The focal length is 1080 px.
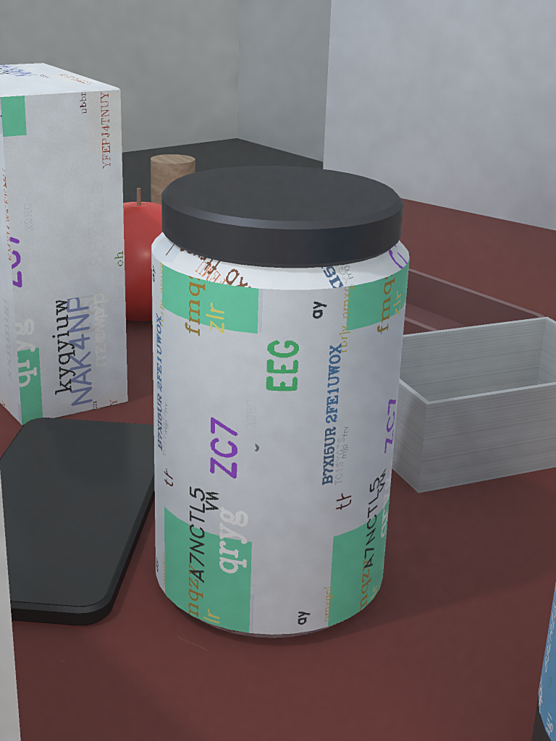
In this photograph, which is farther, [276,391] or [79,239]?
[79,239]

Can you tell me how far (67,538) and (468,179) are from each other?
0.622 meters

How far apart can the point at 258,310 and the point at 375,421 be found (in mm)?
61

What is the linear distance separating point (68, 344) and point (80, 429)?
1.79 inches

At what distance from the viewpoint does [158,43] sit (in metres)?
4.116

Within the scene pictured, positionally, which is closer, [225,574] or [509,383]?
[225,574]

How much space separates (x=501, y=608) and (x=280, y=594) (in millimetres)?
91

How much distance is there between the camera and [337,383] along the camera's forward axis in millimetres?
347

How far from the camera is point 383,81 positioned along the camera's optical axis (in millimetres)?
972

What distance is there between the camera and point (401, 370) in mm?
553

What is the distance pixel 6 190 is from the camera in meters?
0.491

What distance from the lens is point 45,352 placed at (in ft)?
1.737

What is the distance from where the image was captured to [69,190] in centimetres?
50.7

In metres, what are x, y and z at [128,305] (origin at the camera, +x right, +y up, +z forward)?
(-0.089, 0.039, 0.648)

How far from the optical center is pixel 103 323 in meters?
0.542

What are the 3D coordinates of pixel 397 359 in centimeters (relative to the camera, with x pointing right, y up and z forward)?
(4.1, 0.4, 37.0)

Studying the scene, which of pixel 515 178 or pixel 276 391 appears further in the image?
pixel 515 178
